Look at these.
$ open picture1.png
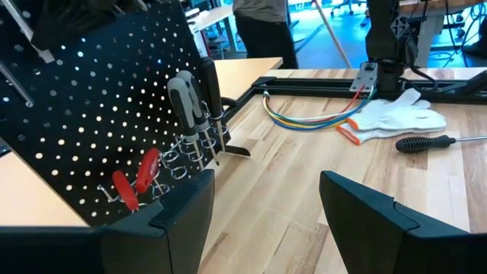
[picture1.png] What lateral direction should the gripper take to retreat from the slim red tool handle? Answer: Right.
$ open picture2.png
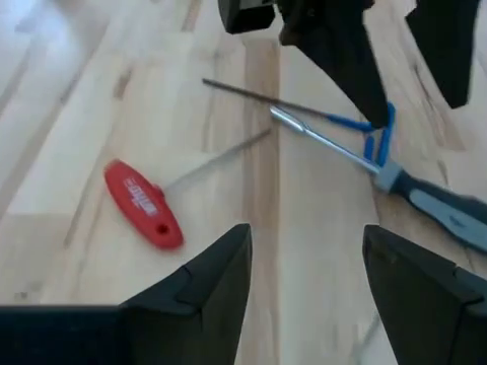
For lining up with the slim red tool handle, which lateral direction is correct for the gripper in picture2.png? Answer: Left.
